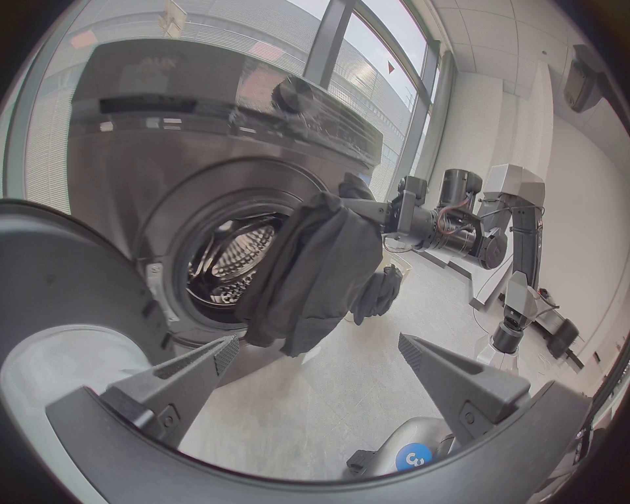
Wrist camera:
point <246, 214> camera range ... 259 mm
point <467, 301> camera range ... 1401 mm
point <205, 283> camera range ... 554 mm
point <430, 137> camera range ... 1550 mm
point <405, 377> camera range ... 636 mm
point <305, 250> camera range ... 210 mm
